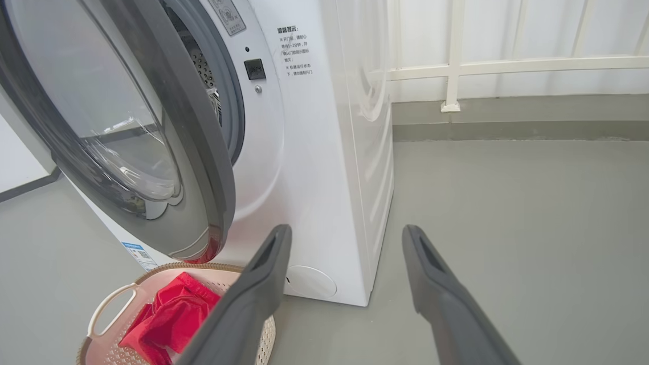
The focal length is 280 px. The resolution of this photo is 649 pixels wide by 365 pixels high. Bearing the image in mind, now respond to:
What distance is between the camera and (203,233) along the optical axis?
314 mm

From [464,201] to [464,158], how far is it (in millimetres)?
231

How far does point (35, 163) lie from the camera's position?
3.544 feet

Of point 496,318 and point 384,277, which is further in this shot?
point 384,277

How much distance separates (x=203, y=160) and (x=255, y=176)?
0.162m

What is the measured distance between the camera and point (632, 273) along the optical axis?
17.74 inches

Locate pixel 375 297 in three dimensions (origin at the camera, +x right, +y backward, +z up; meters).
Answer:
(0.098, -0.522, -0.221)

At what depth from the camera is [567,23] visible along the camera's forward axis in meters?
0.777

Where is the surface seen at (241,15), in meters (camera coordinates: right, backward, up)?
(-0.083, -0.282, 0.168)

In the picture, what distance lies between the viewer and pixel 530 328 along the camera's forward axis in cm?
41.7

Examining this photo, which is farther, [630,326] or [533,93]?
[533,93]

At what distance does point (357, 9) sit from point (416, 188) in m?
0.531

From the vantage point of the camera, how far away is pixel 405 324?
1.533ft

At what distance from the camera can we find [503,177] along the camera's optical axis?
74.5cm

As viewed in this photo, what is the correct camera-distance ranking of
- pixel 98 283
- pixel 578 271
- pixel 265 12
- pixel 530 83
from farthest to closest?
pixel 530 83, pixel 98 283, pixel 578 271, pixel 265 12

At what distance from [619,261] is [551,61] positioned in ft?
2.151

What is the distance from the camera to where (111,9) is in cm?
17.6

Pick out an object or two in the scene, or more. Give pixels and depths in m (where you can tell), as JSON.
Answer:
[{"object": "white railing", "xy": [457, 68], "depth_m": 0.895}, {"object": "cream basket", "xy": [107, 304]}, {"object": "red clothes", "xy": [170, 319], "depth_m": 0.409}, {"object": "washing machine", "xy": [327, 154], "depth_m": 0.323}]
